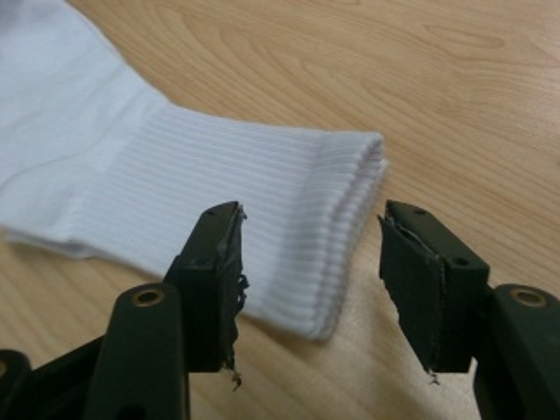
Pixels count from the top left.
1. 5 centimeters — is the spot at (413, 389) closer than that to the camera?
Nope.
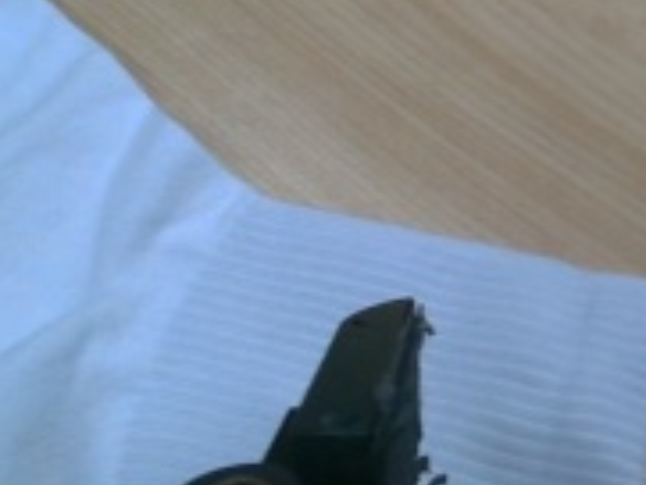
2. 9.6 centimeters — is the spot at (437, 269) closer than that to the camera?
Nope.
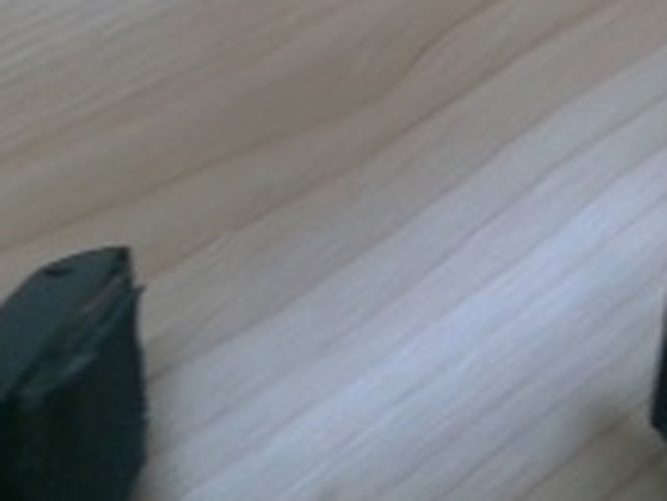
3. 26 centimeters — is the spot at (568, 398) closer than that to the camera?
Yep.
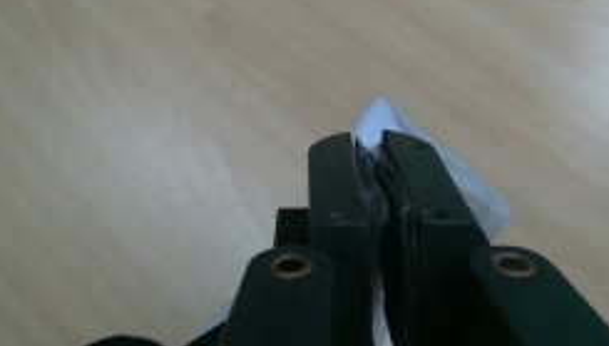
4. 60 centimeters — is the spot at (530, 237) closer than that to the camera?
Yep.
